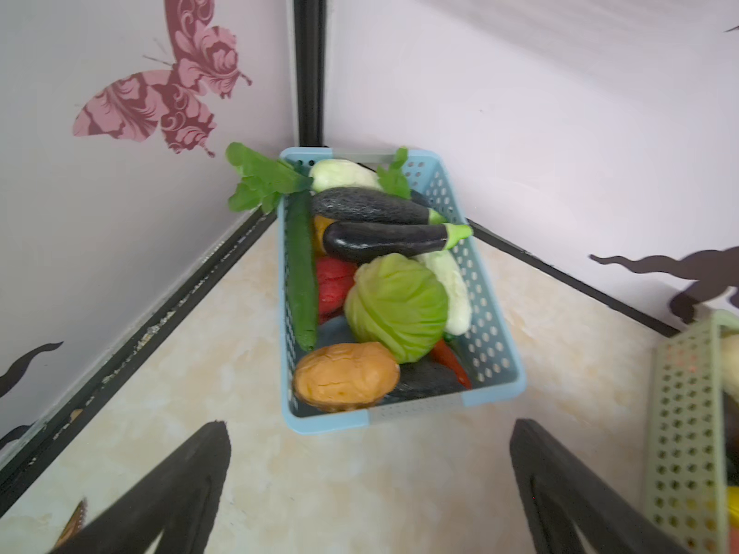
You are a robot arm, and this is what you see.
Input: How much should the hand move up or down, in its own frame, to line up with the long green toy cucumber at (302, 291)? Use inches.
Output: You'd move 2.2 inches down.
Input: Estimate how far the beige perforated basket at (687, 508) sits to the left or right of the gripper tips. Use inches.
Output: From here, 10.9 inches to the right.
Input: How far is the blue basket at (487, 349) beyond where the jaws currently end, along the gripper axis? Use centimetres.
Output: 18.1 centimetres or so.
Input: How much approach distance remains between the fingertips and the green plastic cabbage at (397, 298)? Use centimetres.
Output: The green plastic cabbage at (397, 298): 16.7 centimetres.
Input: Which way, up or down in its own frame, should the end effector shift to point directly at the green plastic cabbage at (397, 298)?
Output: You'd move down.
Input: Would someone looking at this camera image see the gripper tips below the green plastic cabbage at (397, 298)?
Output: Yes.
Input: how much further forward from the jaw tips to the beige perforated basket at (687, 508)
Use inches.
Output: Approx. 3.3 inches.
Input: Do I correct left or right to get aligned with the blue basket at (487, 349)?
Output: Right, as far as I can tell.
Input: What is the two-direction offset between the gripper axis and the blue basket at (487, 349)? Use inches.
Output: Move the gripper 4.9 inches to the right and 4.9 inches down.
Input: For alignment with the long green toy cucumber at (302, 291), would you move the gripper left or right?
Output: Left, judging by the image.
